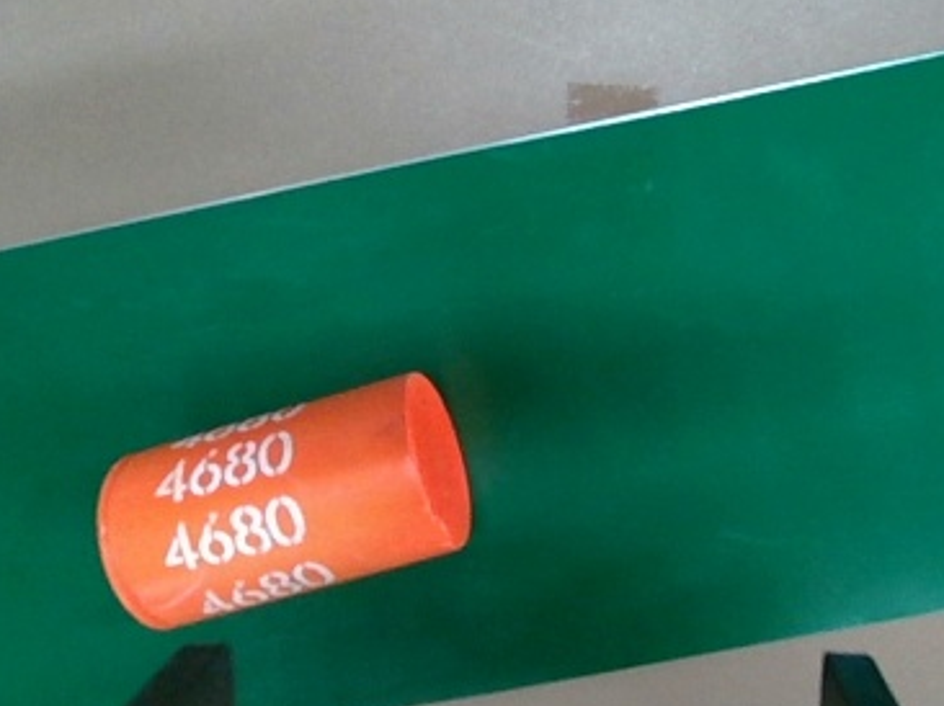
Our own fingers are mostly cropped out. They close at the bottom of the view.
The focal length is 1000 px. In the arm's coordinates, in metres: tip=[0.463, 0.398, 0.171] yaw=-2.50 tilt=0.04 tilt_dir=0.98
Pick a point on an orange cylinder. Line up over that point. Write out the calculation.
Orange cylinder: at (266, 508)
Going straight down, the gripper lands at: (572, 483)
Offset right in the picture ≈ -0.064 m
Offset up in the picture ≈ 0.009 m, ignoring height (the point only appears below the landing spot because of the viewpoint)
Picture right, in the arm's axes = (cos(yaw), sin(yaw)) = (cos(-2.50), sin(-2.50)) = (-0.801, -0.598)
Picture up, in the arm's axes = (-sin(yaw), cos(yaw)) = (0.598, -0.801)
Move = offset right × picture right + offset up × picture up = -0.064 × (-0.801, -0.598) + 0.009 × (0.598, -0.801) = (0.057, 0.031) m
New position = tip + move = (0.463, 0.398) + (0.057, 0.031) = (0.520, 0.429) m
Length of the move = √(0.057² + 0.031²) = 0.065 m
Already lined up (within 0.02 m)? 0.065 ≥ 0.02, so no
